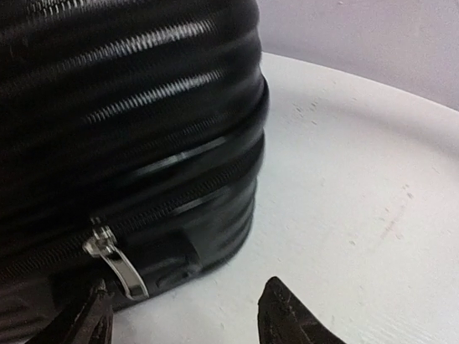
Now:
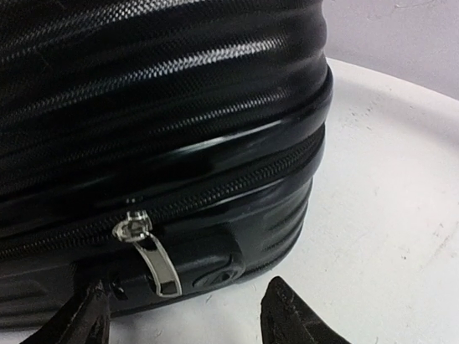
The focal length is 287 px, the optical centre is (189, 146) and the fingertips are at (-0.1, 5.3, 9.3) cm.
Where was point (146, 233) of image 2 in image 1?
[111, 245]
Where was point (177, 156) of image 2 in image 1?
[134, 177]
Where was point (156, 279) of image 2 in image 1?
[124, 284]
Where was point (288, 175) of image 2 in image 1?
[231, 183]
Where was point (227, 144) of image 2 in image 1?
[176, 163]
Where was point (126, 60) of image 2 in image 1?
[85, 106]
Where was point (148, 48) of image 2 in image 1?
[105, 91]
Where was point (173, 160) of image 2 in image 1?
[131, 181]
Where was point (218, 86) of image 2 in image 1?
[167, 115]
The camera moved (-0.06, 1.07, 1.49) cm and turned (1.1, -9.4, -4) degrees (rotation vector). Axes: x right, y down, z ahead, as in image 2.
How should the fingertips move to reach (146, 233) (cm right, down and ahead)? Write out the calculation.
Match in image 1: (111, 245)
Lens distortion: too large to triangulate
Depth ≈ 10.3 cm
Right of the camera = (x - centre x) * depth / focal length = (146 - 189) * 10.3 / 287 = -1.5 cm
Down from the camera = (y - centre y) * depth / focal length = (233 - 146) * 10.3 / 287 = 3.1 cm
From the fingertips = (right, down, depth) - fingertips = (-1.5, 3.1, 10.3) - (-0.1, 5.3, 9.3) = (-1.4, -2.2, 1.0) cm
Between the fingers? no
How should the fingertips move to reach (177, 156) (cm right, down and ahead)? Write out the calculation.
Match in image 1: (134, 177)
Lens distortion: small
Corrected for the turn = (134, 177) rotated by (-1.1, 9.4, 4) degrees = (179, 180)
Shift in y = 180 - 156 = 24 px
Pixels from centre = 180 - 146 = 34 px
Depth = (focal length * move down - pixels from centre * move ahead) / shift = (287 * 1.07 - 34 * 1.49) / 24 = (307.09 - 50.66) / 24 = 256.43 / 24 = 10.7 cm
Right of the camera = (x - centre x) * depth / focal length = (177 - 189) * 10.7 / 287 = -0.4 cm
Down from the camera = (y - centre y) * depth / focal length = (156 - 146) * 10.7 / 287 = 0.4 cm
From the fingertips = (right, down, depth) - fingertips = (-0.4, 0.4, 10.7) - (-0.1, 5.3, 9.3) = (-0.3, -4.9, 1.4) cm
Between the fingers? no
